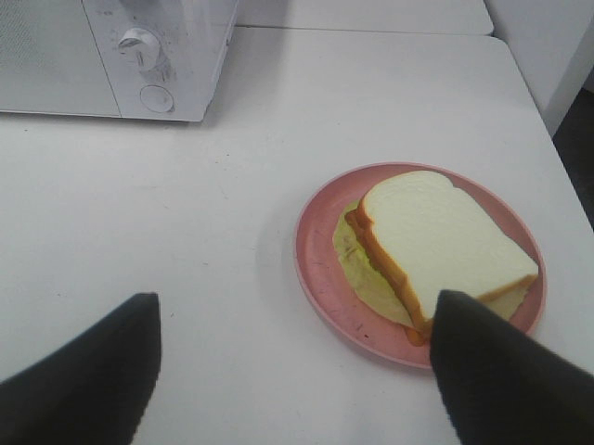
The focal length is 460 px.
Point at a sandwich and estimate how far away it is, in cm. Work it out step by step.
Position in the image: (418, 238)
Endpoints: (376, 311), (483, 209)
Apparent size = √((483 - 376)² + (311 - 209)²) = 148 px
True size ≈ 12.7 cm
Depth = focal length × true size / apparent size = 460 × 12.7 / 148 = 39.5 cm
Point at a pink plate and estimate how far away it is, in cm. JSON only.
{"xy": [327, 287], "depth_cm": 39.9}
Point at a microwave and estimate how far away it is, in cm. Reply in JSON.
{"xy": [139, 59], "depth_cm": 44.8}
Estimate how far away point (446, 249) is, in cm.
37.1
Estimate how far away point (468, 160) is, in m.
0.513
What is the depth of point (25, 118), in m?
0.550
